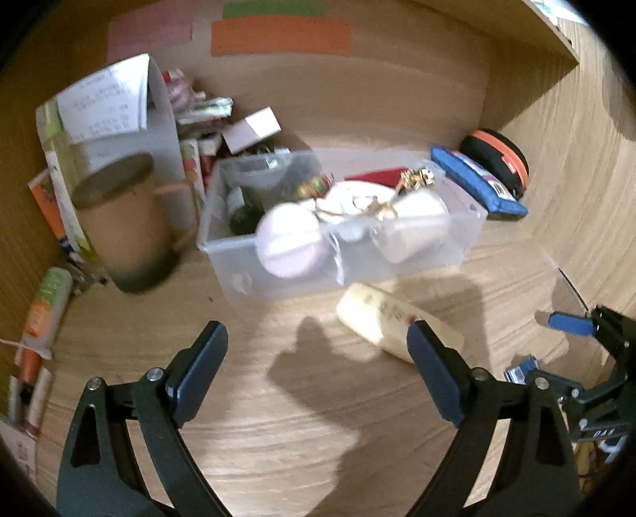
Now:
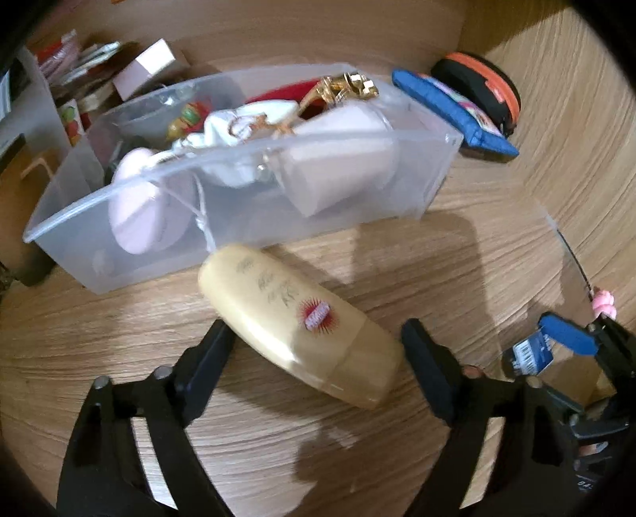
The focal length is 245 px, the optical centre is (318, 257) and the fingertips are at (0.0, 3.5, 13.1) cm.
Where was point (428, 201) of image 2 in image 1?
[465, 254]
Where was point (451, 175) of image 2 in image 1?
[479, 235]
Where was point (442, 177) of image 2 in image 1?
[475, 239]
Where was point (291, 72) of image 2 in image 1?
[371, 157]
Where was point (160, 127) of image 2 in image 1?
[267, 183]
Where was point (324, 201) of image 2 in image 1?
[408, 254]
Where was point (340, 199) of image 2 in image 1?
[414, 254]
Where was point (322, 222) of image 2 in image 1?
[401, 267]
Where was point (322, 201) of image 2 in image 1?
[407, 254]
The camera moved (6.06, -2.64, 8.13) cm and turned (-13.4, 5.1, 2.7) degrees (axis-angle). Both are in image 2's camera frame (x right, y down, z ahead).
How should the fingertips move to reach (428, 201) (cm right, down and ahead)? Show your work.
Match in image 1: (465, 254)
Lens distortion: too large to triangulate
Depth by eye ~ 16.4 cm
Right of the camera ~ 8.1 cm
Down from the camera ~ -4.2 cm
From the fingertips = (right, down, depth) - fingertips = (8.1, -4.2, 16.4) - (0.0, 3.5, 13.1) = (8.1, -7.7, 3.3) cm
Would closing now pinch that exact spot? no
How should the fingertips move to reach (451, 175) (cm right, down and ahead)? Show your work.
Match in image 1: (479, 235)
Lens distortion: too large to triangulate
Depth by eye ~ 22.7 cm
Right of the camera ~ 14.4 cm
Down from the camera ~ -8.9 cm
From the fingertips = (right, down, depth) - fingertips = (14.4, -8.9, 22.7) - (0.0, 3.5, 13.1) = (14.4, -12.4, 9.6) cm
Would closing now pinch that exact spot? no
